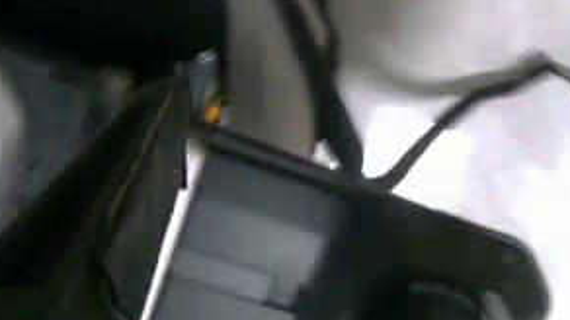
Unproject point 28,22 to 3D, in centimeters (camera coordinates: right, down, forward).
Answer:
(-21.1, -11.7, 56.9)

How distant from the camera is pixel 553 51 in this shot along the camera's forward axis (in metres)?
0.744

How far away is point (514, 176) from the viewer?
77.5cm

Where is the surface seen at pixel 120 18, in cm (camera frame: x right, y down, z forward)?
(-13.7, -12.1, 56.3)

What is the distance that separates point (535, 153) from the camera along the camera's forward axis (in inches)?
29.94

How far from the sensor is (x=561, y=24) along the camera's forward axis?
0.738m

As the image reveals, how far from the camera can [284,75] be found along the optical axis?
57.1 centimetres

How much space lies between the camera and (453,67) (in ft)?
2.565

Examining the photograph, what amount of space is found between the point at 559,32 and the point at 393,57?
0.210m

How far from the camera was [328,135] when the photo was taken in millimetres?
592

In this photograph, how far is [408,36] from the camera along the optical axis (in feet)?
2.549

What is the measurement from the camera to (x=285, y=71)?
570mm

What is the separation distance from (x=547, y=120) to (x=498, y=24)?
0.437ft

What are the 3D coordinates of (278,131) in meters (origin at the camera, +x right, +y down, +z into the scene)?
(-0.004, -0.026, 0.582)
